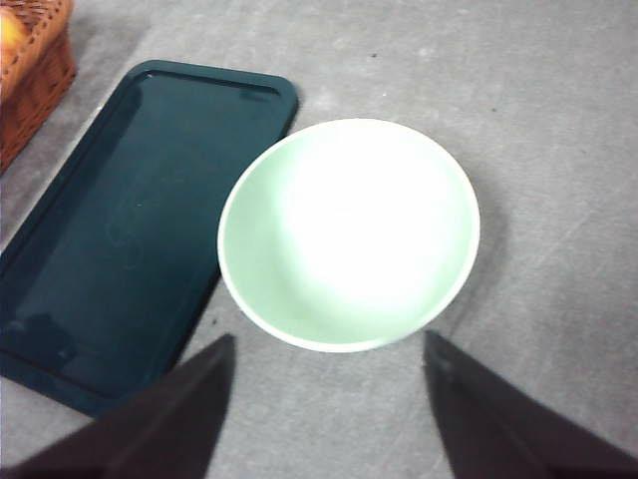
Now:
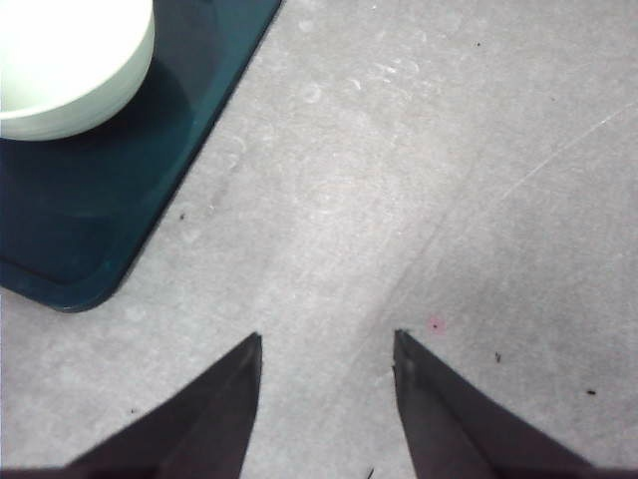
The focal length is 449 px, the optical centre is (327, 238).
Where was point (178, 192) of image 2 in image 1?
[212, 298]
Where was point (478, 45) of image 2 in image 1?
[494, 110]
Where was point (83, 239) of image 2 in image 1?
[129, 353]
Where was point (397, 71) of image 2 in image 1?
hidden
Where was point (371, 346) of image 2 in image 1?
[403, 446]
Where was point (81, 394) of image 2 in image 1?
out of view
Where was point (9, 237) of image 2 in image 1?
[70, 356]
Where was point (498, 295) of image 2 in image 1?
[545, 378]
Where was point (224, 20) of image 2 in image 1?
[247, 134]
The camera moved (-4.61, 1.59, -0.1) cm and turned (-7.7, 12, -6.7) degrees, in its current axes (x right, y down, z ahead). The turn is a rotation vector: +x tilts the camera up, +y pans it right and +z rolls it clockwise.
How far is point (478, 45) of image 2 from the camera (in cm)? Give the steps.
Match in image 1: (494, 110)
Lens distortion: small
With the camera's turn undone = (494, 110) rotated by (7.7, -12, 6.7) degrees = (415, 66)
Parallax in x = 415 - 478 = -63 px
Pixels from centre = 415 - 327 = 88 px
Depth = (focal length * move right - pixels from centre * move ahead) / parallax = (449 * (-4.61) - 88 * (-0.1)) / (-63) = (-2069.89 - (-8.8)) / (-63) = -2061.09 / (-63) = 32.7 cm
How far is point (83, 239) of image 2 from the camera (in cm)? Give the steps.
Match in image 1: (129, 353)
Lens distortion: small
With the camera's turn undone = (129, 353) rotated by (7.7, -12, 6.7) degrees = (-1, 269)
Parallax in x = -1 - 83 = -84 px
Pixels from centre = -1 - 327 = -328 px
Depth = (focal length * move right - pixels from centre * move ahead) / parallax = (449 * (-4.61) - (-328) * (-0.1)) / (-84) = (-2069.89 - 32.8) / (-84) = -2102.69 / (-84) = 25.0 cm
